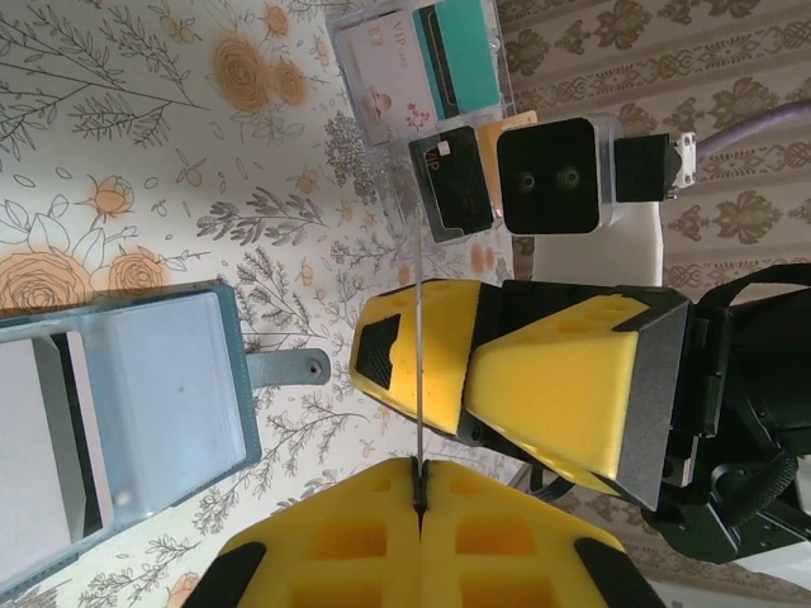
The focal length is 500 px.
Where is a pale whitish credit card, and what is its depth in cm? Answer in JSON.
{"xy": [387, 70], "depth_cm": 38.0}
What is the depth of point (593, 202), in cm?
17.4
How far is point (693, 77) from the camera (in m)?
0.639
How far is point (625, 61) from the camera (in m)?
0.678
